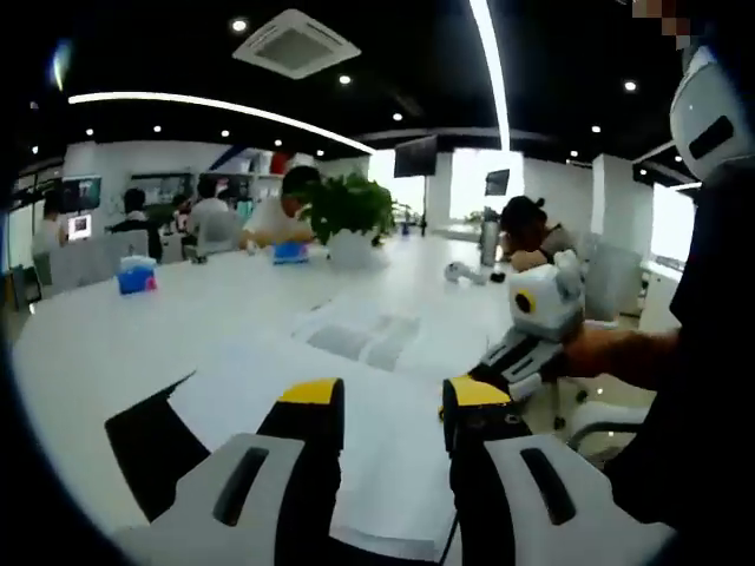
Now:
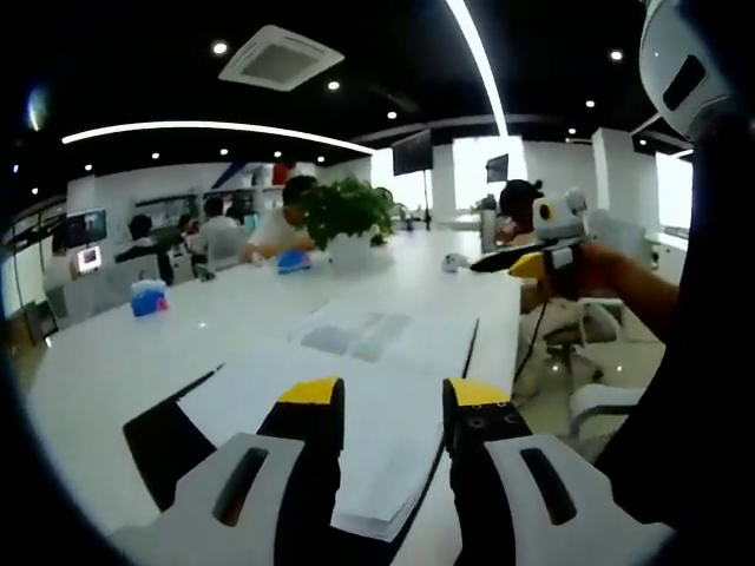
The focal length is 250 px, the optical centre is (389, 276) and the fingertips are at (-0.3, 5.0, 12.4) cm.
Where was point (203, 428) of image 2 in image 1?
[194, 430]
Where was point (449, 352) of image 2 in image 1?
[450, 360]
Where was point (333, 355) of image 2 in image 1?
[330, 354]
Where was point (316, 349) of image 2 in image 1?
[314, 348]
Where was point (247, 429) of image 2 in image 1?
[245, 429]
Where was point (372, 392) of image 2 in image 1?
[371, 394]
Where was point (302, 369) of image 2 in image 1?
[299, 368]
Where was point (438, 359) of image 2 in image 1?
[438, 366]
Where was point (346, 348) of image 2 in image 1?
[348, 349]
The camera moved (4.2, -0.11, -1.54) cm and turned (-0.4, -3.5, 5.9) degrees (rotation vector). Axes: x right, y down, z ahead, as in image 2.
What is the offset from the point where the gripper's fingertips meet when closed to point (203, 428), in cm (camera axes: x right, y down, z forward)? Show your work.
Match in image 1: (194, 430)
Lens distortion: too large to triangulate
Depth by eye ≈ 17.3 cm
Right of the camera ≈ -19.9 cm
Down from the camera ≈ 16.3 cm
From the fingertips = (right, down, depth) − fingertips = (-19.9, 16.3, 17.3) − (-0.3, 5.0, 12.4) = (-19.6, 11.3, 4.9) cm
Between the fingers? no
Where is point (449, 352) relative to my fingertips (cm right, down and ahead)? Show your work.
Match in image 1: (450, 360)
Lens distortion: too large to triangulate
Depth by eye ≈ 31.5 cm
Right of the camera ≈ 8.0 cm
Down from the camera ≈ 10.1 cm
From the fingertips = (right, down, depth) − fingertips = (8.0, 10.1, 31.5) − (-0.3, 5.0, 12.4) = (8.3, 5.1, 19.1) cm
Between the fingers? no
